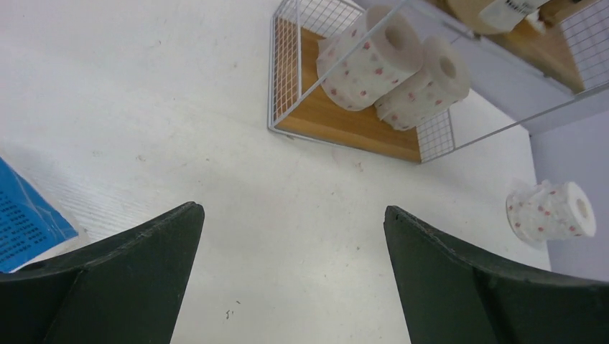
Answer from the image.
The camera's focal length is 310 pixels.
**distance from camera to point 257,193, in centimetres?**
39.2 cm

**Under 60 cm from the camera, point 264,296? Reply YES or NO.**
YES

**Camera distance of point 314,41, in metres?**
0.501 m

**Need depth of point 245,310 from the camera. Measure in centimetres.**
34.4 cm

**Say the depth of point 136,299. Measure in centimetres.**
9.2 cm

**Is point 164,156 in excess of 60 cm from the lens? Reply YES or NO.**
NO

